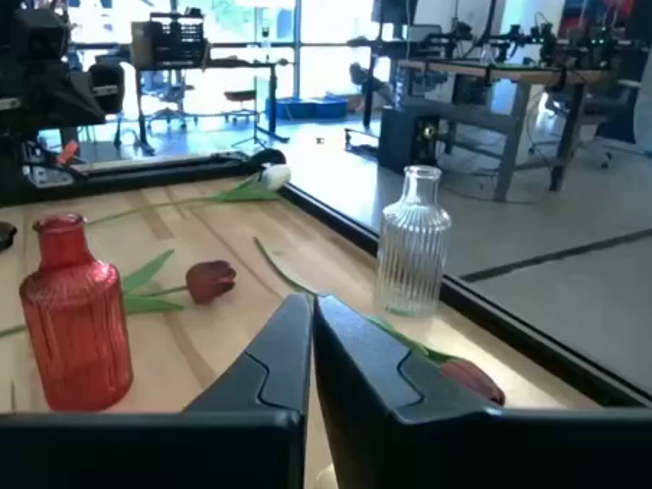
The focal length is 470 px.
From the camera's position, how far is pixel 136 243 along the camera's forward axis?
527 millimetres

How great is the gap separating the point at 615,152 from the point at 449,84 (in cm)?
195.8

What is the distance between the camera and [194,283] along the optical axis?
40.9cm

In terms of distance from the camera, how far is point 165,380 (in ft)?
1.075

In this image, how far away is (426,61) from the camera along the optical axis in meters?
3.575

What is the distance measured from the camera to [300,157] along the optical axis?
4129 millimetres

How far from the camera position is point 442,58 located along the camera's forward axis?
12.513ft

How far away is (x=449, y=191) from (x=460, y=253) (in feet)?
3.396

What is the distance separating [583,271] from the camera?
2441 millimetres

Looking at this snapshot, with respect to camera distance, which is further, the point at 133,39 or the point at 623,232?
the point at 133,39

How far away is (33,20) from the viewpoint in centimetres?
45.2

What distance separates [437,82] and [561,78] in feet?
3.405

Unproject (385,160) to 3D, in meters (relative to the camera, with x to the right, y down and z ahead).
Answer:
(0.474, -0.686, 3.888)

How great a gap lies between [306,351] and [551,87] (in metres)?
3.663

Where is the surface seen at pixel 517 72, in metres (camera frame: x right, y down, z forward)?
(1.187, -1.079, 3.046)

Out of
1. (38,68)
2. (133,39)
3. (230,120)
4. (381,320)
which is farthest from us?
(230,120)

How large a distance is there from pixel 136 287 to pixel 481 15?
4624 mm

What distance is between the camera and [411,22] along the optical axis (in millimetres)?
4028

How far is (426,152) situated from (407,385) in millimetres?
3790

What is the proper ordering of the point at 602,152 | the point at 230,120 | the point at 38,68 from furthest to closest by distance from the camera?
the point at 230,120, the point at 602,152, the point at 38,68

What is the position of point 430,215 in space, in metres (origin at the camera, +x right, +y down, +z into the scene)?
(0.082, -0.023, 0.386)

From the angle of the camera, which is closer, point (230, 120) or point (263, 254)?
point (263, 254)

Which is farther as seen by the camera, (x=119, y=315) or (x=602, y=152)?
(x=602, y=152)
